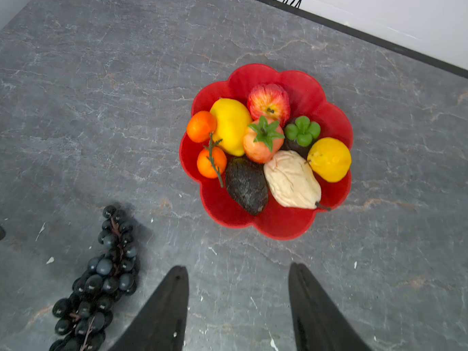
> Which way in the frame, right or left, does the red apple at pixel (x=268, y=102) need to be nudged to align with the gripper?
Left.
> Someone wants to drag the smaller orange at pixel (x=202, y=124) to the lemon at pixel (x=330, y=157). Do they drag it right or left in the picture?
Right.
> If the robot picked up the smaller orange at pixel (x=202, y=124), would it need to carry it left or right to reach the cream wrinkled fruit at pixel (x=293, y=185)?
Right.
> On the screen, to get to the smaller orange at pixel (x=202, y=124), which vertical direction does the cream wrinkled fruit at pixel (x=293, y=185) need to take?
Up.
> To reach the lemon, which vertical direction in the picture must the red apple travel?
Down.
> Moving forward 0.1 m, would the gripper's fingertips stop short of the smaller orange at pixel (x=202, y=124)? Write 1 for yes and 0 for no.
1
